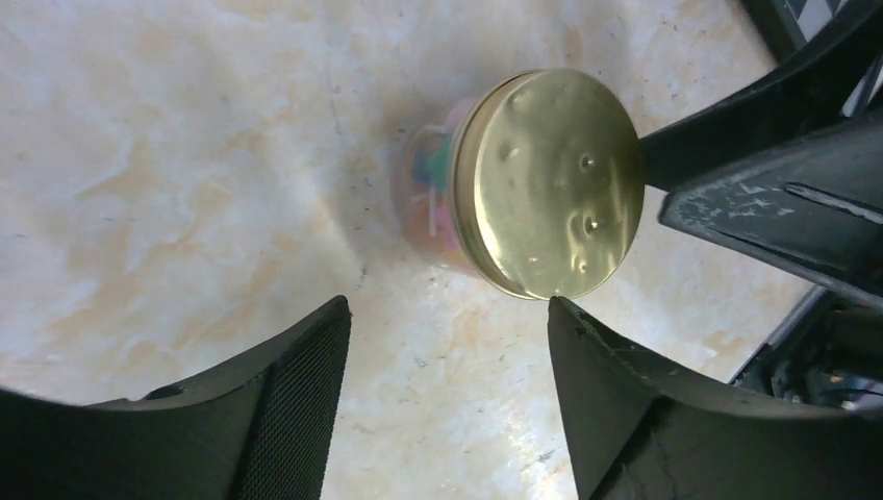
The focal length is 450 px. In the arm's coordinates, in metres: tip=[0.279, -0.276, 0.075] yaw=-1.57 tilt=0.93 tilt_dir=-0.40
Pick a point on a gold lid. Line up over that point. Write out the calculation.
Gold lid: at (547, 166)
Going straight down, the gripper lands at: (386, 288)
Gap right in the image ≈ 0.032 m
Gap up in the image ≈ 0.047 m
Image right, in the arm's axes = (cos(yaw), sin(yaw)) = (cos(-1.57), sin(-1.57)) = (0.001, -1.000)
Image up, in the arm's axes = (-sin(yaw), cos(yaw)) = (1.000, 0.001)
Move = gap right · image right + gap up · image up = 0.032 · (0.001, -1.000) + 0.047 · (1.000, 0.001) = (0.047, -0.032) m
Target = tip + move = (0.279, -0.276) + (0.047, -0.032) = (0.326, -0.308) m
Length of the move = √(0.047² + (-0.032)²) = 0.057 m
Lined up before moving (within 0.02 m)? 0.057 ≥ 0.02, so no
